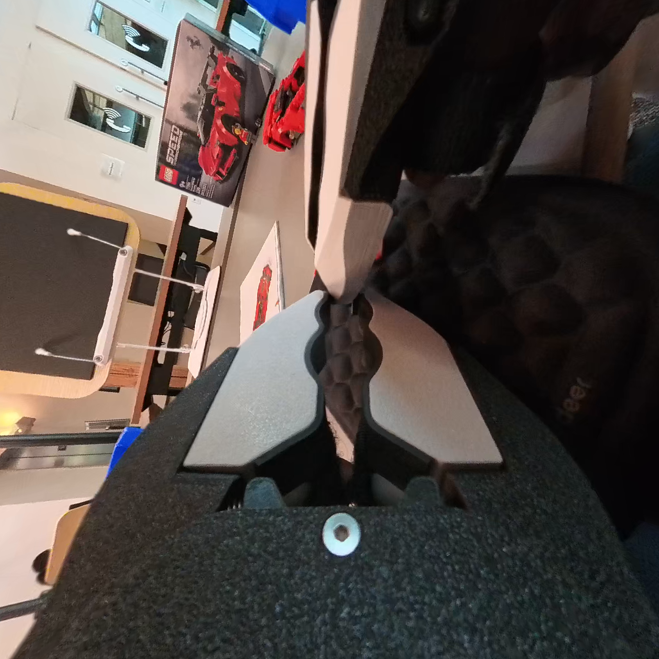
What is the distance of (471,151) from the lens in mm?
74

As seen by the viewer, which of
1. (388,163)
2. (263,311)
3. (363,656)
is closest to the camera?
(363,656)

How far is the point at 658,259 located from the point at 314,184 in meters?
0.10

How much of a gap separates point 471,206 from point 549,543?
0.10m

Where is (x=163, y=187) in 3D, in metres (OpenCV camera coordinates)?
(-2.231, -1.941, 4.273)

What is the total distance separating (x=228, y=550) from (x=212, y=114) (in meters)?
0.66

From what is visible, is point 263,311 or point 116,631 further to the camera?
point 263,311

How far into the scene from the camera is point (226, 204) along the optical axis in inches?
26.22

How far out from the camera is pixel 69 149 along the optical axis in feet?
12.39

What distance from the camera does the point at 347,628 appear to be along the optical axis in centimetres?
4.3

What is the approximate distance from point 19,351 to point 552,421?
2.418ft

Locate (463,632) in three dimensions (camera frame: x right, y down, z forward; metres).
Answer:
(0.017, 0.038, 0.041)

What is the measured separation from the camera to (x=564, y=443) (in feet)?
0.25

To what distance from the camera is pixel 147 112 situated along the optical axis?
409.1 centimetres

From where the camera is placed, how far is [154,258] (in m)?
2.87

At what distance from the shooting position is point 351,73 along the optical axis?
6.4 cm

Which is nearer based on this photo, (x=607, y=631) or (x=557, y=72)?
(x=607, y=631)

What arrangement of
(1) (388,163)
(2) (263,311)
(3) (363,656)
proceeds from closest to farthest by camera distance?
(3) (363,656)
(1) (388,163)
(2) (263,311)

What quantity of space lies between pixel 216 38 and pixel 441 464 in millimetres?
642

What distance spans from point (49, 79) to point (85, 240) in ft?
16.22

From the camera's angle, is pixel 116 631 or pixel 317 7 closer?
pixel 116 631

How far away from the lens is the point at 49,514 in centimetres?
390.8

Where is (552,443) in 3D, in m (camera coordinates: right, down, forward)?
(0.047, 0.024, 0.066)
